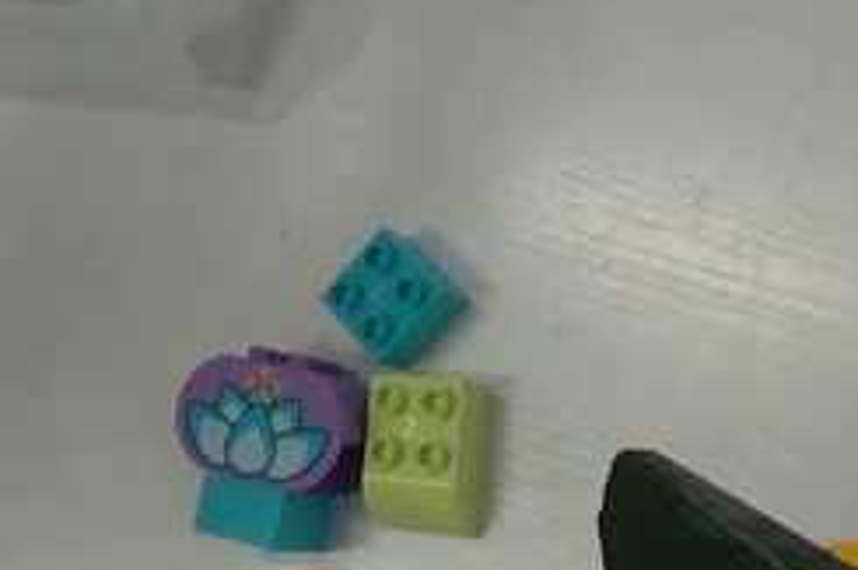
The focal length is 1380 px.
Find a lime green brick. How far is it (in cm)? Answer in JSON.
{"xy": [421, 435], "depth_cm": 41.4}
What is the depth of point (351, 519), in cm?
44.4
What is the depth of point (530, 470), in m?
0.414
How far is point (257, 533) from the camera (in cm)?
42.7
